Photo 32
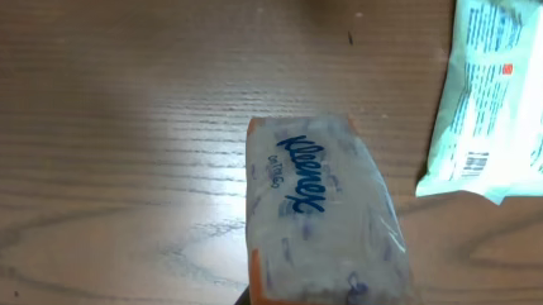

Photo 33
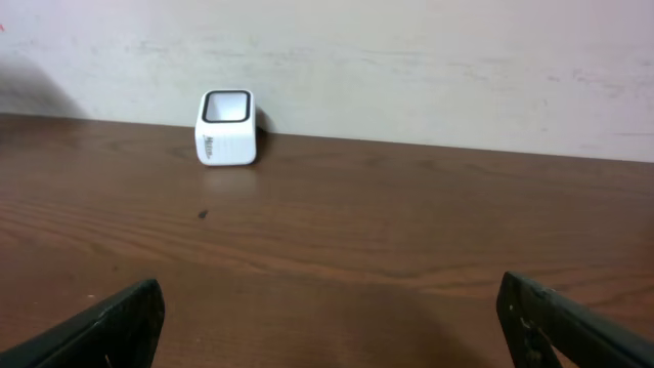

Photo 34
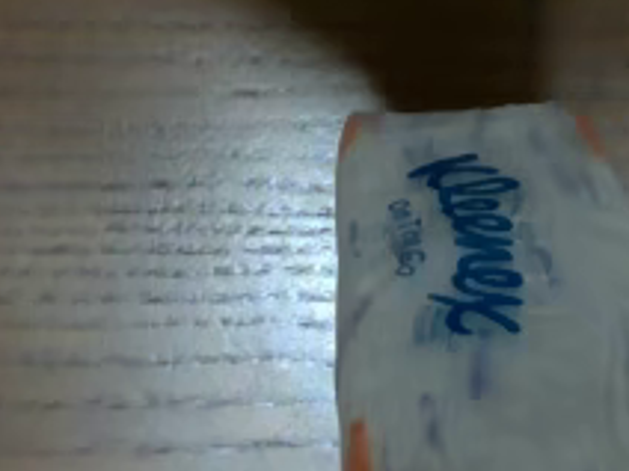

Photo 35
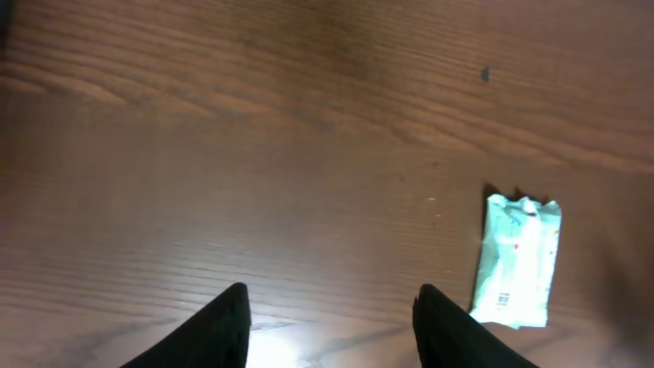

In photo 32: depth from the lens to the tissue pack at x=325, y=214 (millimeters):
70
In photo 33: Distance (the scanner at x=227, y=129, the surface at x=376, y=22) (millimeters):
276
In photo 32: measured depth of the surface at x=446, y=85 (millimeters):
217
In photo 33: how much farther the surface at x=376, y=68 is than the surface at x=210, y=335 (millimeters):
274
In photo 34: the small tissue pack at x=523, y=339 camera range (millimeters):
67
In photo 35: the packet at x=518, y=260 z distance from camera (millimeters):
320
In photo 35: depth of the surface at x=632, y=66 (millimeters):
375
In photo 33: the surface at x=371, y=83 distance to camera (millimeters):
552
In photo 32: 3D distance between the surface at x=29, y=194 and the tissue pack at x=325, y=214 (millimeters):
238
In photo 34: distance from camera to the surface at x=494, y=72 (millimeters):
124
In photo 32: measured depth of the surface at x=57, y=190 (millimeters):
253
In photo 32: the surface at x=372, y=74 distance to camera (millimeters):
220
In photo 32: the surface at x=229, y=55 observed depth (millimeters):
217
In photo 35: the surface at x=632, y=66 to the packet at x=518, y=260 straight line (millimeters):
269
